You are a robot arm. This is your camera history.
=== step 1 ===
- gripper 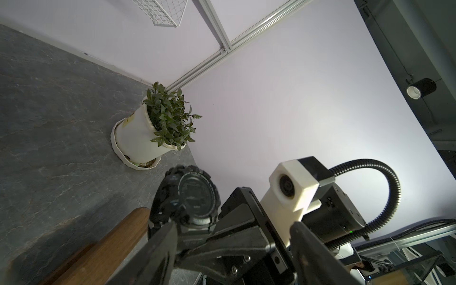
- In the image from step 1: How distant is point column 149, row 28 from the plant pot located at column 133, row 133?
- 14.1 inches
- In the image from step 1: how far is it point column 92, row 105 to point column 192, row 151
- 18.2 inches
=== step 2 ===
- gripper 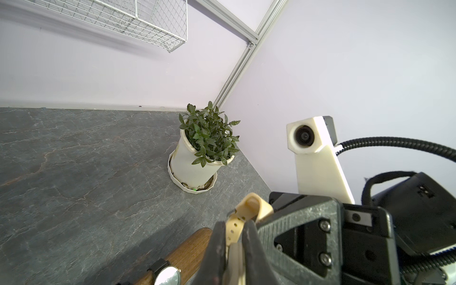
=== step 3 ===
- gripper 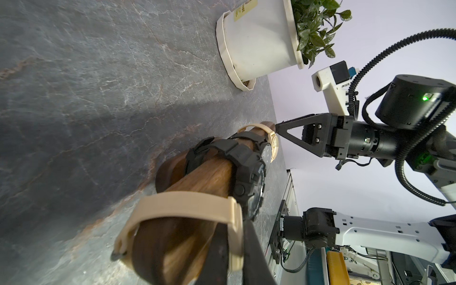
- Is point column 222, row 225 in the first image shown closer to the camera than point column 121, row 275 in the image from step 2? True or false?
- True
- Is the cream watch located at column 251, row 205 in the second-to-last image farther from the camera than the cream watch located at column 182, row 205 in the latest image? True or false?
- True
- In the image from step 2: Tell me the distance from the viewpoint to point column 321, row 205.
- 4.0 inches
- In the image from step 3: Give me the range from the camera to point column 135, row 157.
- 5.9 inches
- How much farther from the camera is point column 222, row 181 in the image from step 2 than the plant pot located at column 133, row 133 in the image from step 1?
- 6.1 inches
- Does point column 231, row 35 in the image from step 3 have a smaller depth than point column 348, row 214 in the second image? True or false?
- False
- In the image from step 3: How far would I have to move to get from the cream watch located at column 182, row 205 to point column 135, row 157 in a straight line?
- 3.8 inches
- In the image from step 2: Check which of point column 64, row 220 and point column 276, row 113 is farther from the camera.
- Point column 276, row 113
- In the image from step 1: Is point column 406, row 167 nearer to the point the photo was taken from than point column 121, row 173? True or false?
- False
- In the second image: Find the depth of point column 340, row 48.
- 22.7 inches
